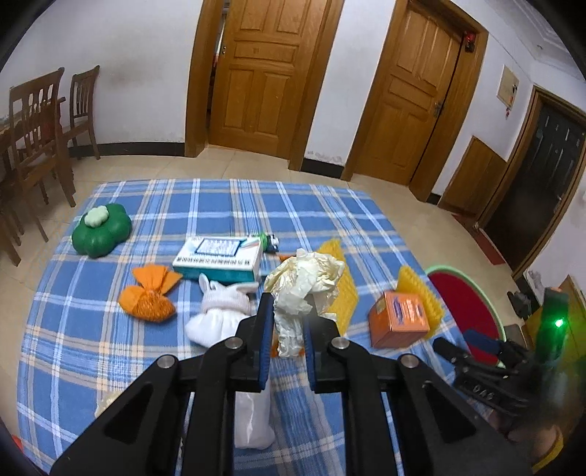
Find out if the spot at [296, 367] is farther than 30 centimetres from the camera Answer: No
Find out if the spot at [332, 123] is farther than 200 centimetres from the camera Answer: No
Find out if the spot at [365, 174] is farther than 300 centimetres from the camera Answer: No
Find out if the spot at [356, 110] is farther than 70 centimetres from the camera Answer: Yes
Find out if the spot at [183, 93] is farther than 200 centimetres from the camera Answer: No
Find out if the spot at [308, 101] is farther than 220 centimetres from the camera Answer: No
